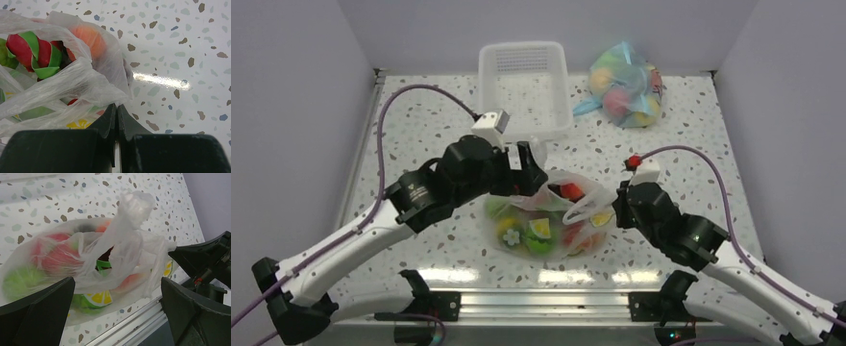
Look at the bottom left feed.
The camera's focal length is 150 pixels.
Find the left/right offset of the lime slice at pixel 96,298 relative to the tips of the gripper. Just about 0.05m left.
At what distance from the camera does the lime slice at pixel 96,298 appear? Roughly 0.30m from the viewpoint.
